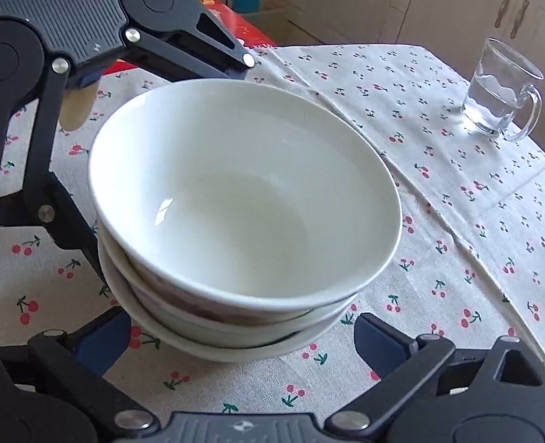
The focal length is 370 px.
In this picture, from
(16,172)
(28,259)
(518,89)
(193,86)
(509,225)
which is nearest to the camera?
(193,86)

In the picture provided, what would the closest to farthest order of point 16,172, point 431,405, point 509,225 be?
point 431,405
point 16,172
point 509,225

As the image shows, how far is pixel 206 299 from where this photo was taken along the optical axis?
0.09m

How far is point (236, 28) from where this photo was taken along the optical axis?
46.6cm

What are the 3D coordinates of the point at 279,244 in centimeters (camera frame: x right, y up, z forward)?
(0.3, -0.9, 14.7)

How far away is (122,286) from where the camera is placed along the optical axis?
0.366ft

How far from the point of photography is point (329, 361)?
0.17 metres

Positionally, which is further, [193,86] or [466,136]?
[466,136]

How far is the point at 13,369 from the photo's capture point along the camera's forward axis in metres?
0.07

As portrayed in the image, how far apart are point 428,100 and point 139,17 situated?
341mm

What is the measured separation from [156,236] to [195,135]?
0.04 metres

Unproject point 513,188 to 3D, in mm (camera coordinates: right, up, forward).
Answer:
(243, 34, 311)

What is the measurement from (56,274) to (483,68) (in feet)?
1.43

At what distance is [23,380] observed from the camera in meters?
0.07

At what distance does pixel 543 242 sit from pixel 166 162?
1.076 ft

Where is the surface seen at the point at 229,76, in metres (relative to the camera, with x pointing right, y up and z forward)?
(-0.022, 0.075, 0.180)

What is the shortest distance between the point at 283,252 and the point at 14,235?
0.525 feet

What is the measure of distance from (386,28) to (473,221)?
4.005 feet

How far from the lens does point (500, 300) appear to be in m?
0.22

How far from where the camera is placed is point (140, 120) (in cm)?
12.4

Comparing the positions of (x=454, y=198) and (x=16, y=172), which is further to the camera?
(x=454, y=198)

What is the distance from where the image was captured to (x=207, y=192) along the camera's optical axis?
14.9 centimetres

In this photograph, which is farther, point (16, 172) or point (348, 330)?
point (16, 172)
